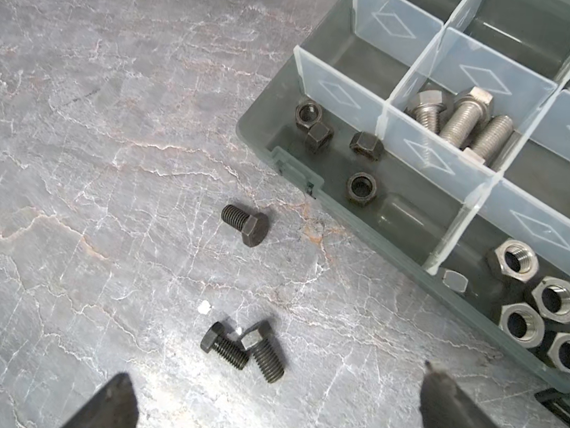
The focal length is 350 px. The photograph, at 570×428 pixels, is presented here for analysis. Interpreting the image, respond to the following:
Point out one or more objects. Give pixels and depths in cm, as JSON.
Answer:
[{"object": "loose bolts", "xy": [247, 224], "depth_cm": 25.0}]

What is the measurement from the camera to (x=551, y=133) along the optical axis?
236mm

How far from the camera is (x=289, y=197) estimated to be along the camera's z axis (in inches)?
10.76

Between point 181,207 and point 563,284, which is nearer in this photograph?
point 563,284

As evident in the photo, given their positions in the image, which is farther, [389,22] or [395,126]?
[389,22]

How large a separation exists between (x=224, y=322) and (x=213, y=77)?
195mm

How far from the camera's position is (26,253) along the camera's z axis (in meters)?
0.296

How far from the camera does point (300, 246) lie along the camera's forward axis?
0.862ft

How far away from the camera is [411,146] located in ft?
0.770

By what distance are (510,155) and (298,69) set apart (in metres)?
0.144

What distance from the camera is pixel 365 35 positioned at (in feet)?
0.930

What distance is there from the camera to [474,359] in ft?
0.755

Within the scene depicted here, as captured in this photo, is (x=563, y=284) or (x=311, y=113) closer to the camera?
(x=563, y=284)

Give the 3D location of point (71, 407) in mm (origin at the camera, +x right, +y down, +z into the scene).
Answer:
(-156, 131, 260)

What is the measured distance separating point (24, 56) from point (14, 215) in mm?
162

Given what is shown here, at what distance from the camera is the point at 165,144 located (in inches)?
11.83

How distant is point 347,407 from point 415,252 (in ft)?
0.340

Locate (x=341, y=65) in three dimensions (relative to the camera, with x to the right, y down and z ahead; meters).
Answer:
(0.046, -0.115, 0.290)
